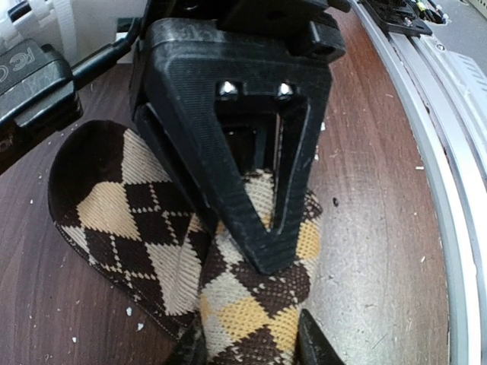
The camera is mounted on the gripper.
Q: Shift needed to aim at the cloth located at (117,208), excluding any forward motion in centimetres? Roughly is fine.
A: left: 7 and up: 3
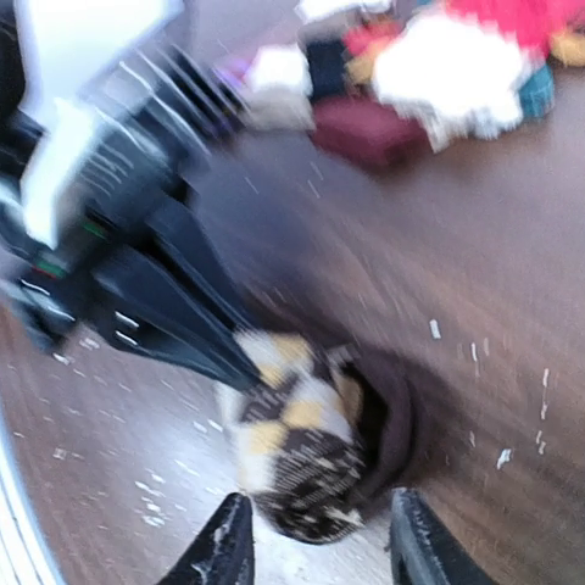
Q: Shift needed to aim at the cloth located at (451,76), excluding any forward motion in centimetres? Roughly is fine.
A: right: 8 and up: 12
